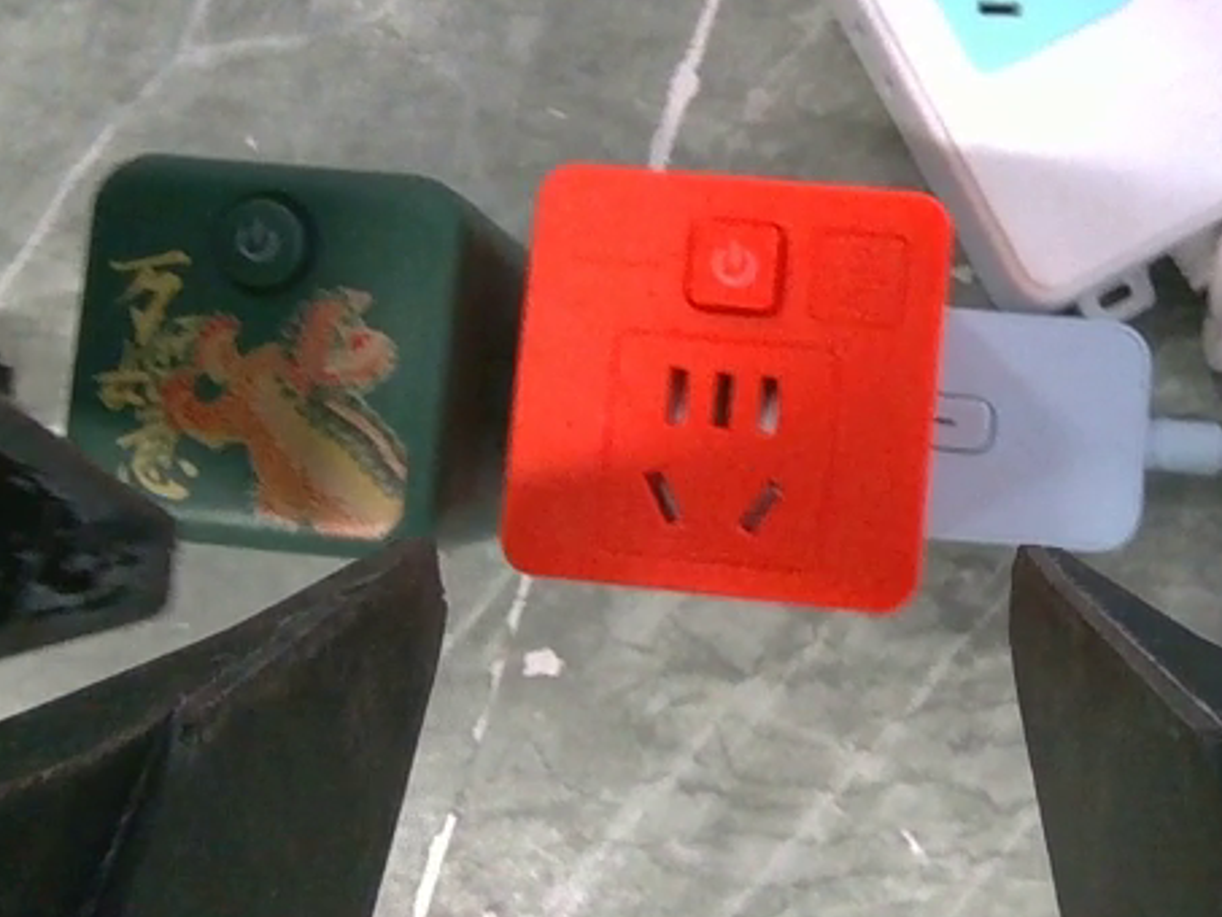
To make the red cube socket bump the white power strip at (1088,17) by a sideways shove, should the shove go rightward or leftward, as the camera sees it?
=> rightward
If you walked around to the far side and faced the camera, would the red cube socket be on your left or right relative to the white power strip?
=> right
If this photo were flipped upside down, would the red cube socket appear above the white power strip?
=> yes
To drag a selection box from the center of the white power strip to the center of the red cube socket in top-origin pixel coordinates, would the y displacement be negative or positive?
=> positive
